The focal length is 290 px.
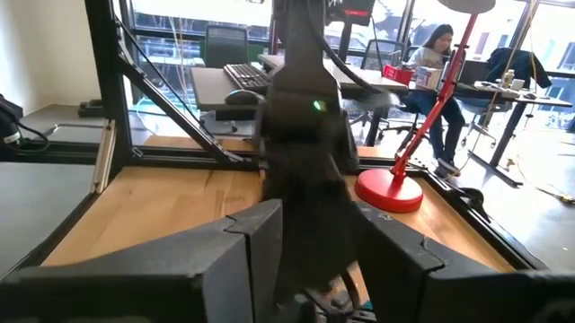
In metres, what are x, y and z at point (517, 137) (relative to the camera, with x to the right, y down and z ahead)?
(2.921, -0.309, 3.764)

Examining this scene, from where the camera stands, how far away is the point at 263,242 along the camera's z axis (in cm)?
7.1

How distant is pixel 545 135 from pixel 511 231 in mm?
2985

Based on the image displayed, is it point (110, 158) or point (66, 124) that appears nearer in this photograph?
point (110, 158)

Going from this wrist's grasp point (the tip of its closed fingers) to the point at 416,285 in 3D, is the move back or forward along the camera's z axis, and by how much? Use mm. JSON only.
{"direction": "back", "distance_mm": 49}

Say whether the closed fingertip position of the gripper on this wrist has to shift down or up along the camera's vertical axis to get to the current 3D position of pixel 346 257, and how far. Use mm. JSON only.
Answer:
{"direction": "down", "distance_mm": 38}

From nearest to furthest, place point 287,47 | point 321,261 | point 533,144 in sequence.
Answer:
point 321,261, point 287,47, point 533,144

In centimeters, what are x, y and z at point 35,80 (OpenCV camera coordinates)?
(-263.2, -82.8, 293.7)

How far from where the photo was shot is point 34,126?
2.682m

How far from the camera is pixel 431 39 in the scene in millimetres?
3001

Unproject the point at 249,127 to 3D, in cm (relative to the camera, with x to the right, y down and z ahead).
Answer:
(-14.6, -11.2, 97.1)

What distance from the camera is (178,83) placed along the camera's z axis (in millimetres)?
3419

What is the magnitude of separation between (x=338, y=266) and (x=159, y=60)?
3.745 metres

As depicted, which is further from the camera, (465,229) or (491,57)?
(491,57)

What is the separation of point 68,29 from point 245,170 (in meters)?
3.385

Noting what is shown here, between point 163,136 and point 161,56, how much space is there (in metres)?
3.028

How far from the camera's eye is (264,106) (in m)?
0.240

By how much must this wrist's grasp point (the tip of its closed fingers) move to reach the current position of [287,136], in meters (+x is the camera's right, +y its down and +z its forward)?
(-0.015, -0.038, 0.126)

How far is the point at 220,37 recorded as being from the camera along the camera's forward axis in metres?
2.958

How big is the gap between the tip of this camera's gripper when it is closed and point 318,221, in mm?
63

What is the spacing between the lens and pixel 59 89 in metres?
3.129

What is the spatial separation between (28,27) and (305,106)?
3838 mm

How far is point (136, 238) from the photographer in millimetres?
454

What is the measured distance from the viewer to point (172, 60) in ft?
10.996

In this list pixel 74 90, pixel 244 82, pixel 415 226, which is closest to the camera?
pixel 415 226

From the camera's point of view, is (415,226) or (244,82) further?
(244,82)

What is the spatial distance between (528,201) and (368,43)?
220.5 cm
